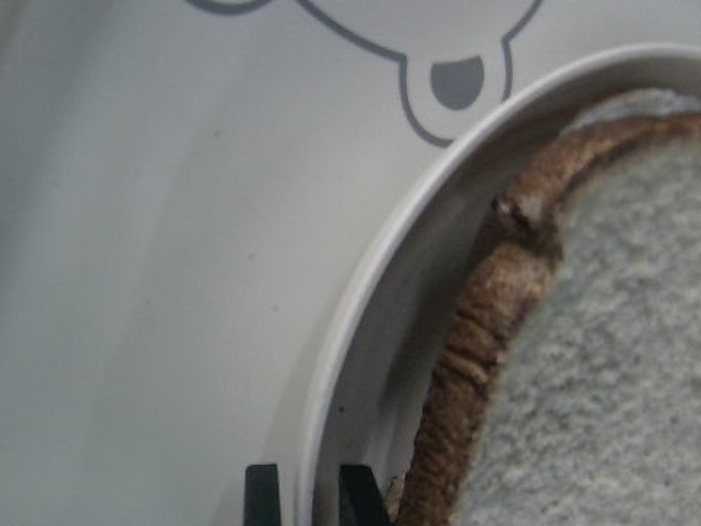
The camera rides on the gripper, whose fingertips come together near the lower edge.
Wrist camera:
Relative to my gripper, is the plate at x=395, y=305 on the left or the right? Right
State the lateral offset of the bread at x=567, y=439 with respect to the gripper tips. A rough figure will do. 6cm to the right
